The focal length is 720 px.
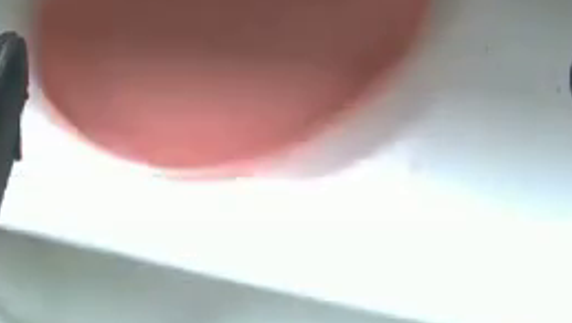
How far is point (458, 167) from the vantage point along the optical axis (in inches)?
10.50

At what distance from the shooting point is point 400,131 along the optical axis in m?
0.278

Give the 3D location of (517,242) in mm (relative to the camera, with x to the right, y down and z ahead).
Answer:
(77, 26, 249)

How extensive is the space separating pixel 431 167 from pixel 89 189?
13.0cm

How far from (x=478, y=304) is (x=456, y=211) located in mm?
33

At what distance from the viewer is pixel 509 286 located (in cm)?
24.1

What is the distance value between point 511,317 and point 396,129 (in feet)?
0.259

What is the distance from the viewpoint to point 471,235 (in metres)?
0.252

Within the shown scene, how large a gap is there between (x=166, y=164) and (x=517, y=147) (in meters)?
0.130

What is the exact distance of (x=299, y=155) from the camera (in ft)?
0.908

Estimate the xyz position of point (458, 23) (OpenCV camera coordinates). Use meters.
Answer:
(0.072, -0.058, 0.301)

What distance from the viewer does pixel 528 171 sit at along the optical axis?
26.3 cm

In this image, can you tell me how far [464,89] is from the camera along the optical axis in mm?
284

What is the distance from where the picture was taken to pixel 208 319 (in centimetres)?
53.9

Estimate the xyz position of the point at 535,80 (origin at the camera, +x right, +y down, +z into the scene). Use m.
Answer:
(0.097, -0.032, 0.282)

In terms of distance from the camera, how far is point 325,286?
248 millimetres
